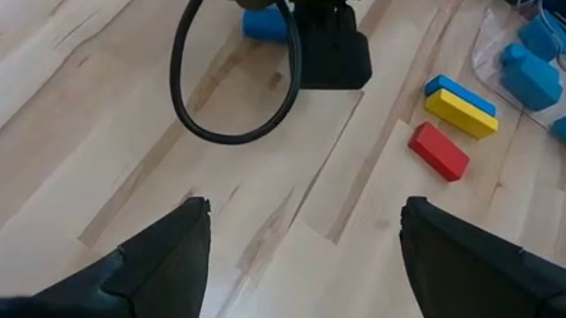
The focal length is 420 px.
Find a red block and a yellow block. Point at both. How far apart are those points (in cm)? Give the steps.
Red block: pixel (432, 144), depth ≈ 41.7 cm
Yellow block: pixel (446, 105), depth ≈ 43.4 cm
Gap in the image plane ≈ 4.7 cm
Depth gap = 43.4 − 41.7 = 1.7 cm
Distance = √(gap in the image plane² + depth gap²) = √(4.7² + 1.7²) = 5.0 cm
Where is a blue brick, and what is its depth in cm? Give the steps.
Location: (534, 33)
Opposite edges: (532, 20), (555, 54)
Apparent size = √((555 − 532)² + (54 − 20)²) = 41 px
Real size ≈ 5.1 cm
Distance from the camera = focal length × real size ÷ apparent size = 420 × 5.1 ÷ 41 = 52.2 cm
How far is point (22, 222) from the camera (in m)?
0.287
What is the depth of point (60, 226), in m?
0.294
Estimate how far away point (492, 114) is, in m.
0.444
